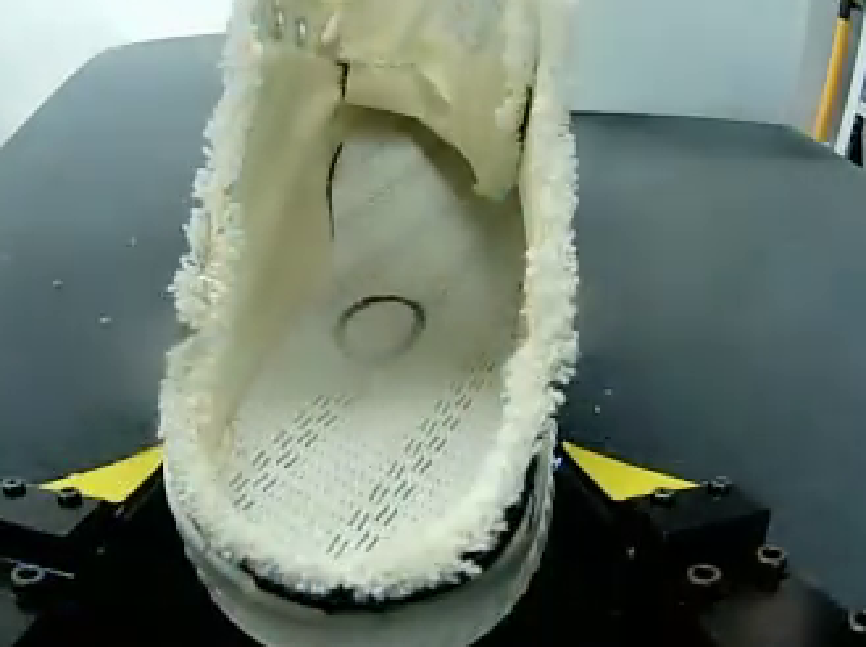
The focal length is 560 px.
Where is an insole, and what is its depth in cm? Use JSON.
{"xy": [364, 424], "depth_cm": 11.9}
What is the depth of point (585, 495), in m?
0.089
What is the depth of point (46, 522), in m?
0.065
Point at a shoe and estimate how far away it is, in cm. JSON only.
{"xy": [377, 282], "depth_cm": 16.8}
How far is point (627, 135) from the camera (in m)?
0.341
